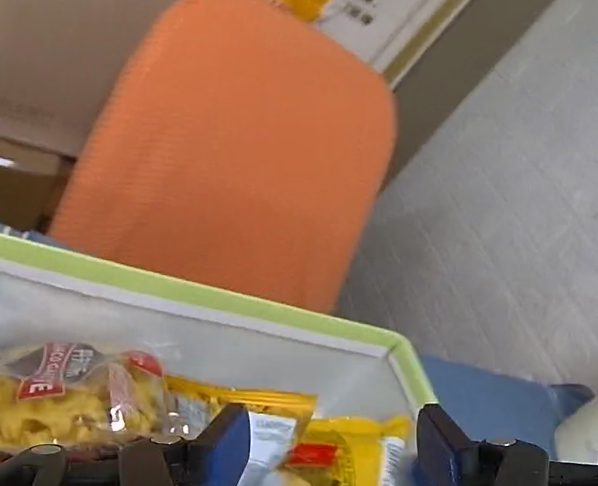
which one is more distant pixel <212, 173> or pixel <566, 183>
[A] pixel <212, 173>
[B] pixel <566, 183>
B
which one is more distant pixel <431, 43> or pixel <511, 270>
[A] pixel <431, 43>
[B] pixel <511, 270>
A
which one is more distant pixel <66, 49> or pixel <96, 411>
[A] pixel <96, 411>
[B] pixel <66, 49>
B
